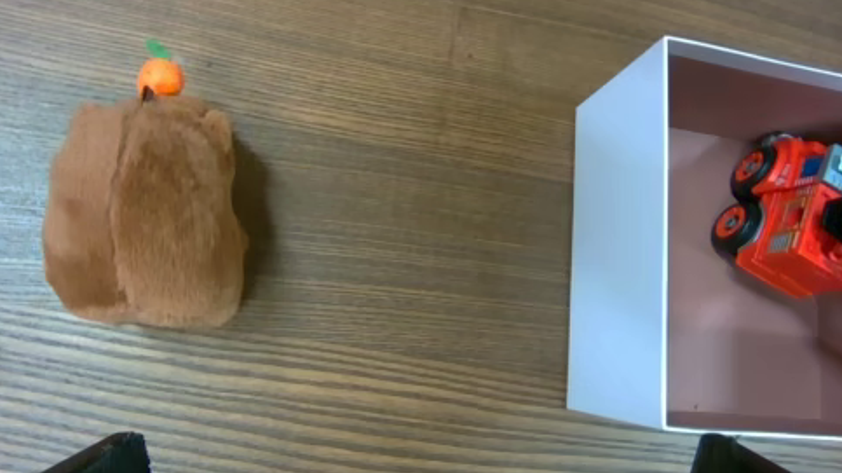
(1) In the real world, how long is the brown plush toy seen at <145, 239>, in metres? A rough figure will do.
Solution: 0.10m
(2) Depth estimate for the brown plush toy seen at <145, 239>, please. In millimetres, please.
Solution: 219mm
